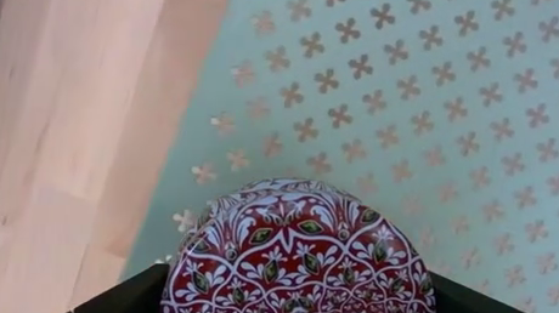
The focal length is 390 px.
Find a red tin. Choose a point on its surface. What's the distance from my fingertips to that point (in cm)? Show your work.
Where the fingertips would meet: pixel (285, 282), depth ~ 11.0 cm
Red tin: pixel (298, 303), depth ~ 8.7 cm
Forward = object depth - fingertip depth = 8.7 - 11.0 = -2.3 cm
Right of the fingertips ~ 0.1 cm
Down from the fingertips ~ 0.1 cm
Distance = sqrt(forward**2 + right**2 + down**2) = sqrt((-2.3)**2 + 0.1**2 + 0.1**2) = 2.3 cm
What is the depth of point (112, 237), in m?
0.27
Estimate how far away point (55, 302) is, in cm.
27.0
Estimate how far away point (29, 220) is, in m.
0.26
